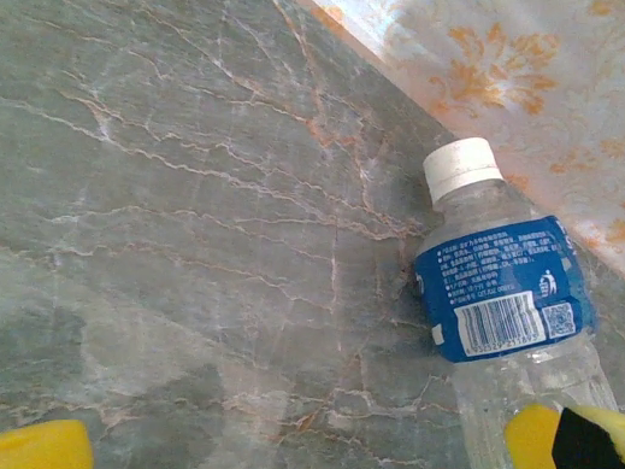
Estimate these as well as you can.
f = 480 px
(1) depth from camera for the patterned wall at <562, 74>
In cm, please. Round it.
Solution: around 21 cm
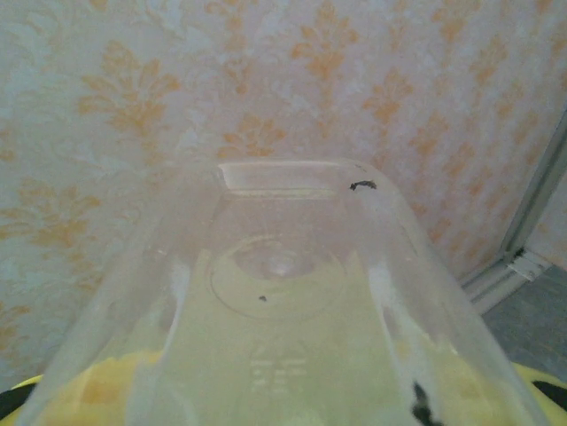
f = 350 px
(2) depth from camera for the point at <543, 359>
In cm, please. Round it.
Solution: around 52 cm
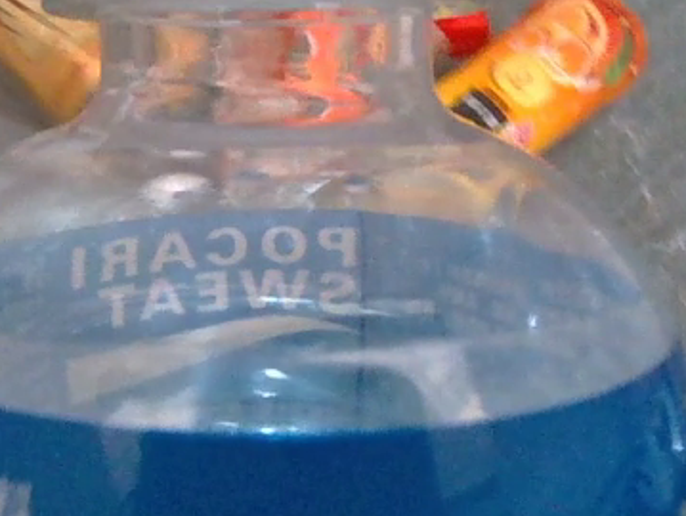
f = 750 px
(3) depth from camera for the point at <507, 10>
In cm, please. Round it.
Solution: around 44 cm
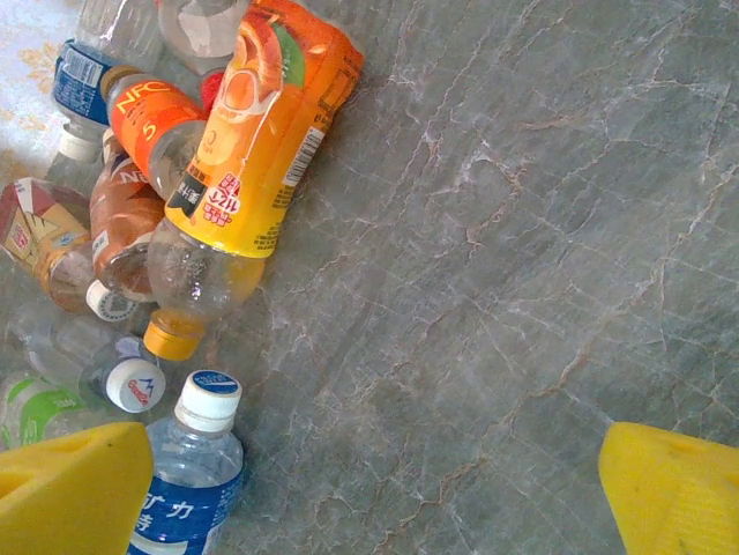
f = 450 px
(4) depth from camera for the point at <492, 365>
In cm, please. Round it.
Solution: around 19 cm
